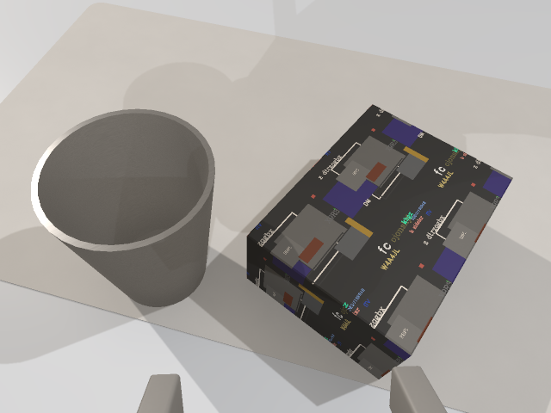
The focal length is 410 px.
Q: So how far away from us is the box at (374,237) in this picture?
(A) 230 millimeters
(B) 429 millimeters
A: A
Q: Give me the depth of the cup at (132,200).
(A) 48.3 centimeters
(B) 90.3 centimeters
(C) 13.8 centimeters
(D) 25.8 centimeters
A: D
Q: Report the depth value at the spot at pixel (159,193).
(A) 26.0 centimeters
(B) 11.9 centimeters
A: A
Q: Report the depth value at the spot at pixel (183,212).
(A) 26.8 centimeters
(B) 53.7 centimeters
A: A
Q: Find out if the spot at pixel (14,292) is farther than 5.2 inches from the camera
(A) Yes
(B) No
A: A
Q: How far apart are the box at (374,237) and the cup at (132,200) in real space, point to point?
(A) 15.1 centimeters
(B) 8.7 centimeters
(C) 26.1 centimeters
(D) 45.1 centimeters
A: A
